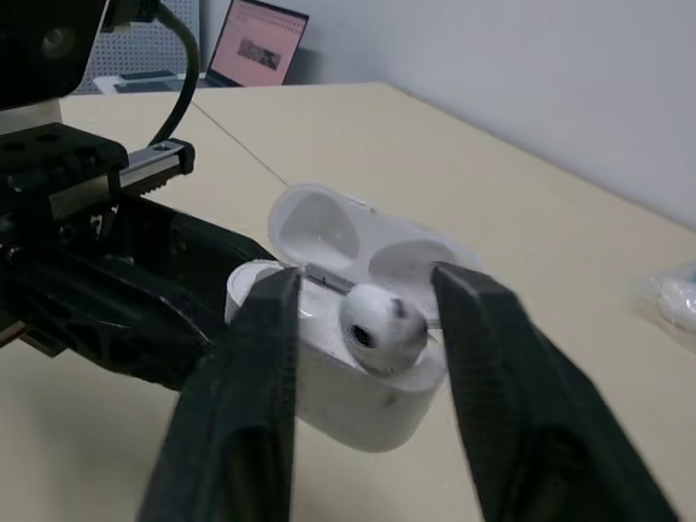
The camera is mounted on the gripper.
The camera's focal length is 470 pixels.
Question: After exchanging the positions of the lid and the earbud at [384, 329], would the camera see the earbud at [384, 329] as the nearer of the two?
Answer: no

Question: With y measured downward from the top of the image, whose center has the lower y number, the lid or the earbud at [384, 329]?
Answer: the lid

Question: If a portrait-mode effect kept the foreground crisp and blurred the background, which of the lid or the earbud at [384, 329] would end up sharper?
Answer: the earbud

